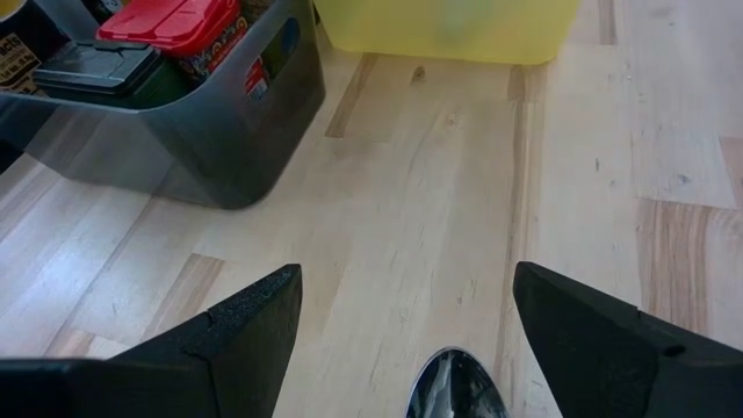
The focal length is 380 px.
In the camera's view, which direction should the gripper travel to get farther from the red lid, right or left? right
If the camera pans left, does the red lid leave the frame earlier or later than whatever is at the centre right now? later
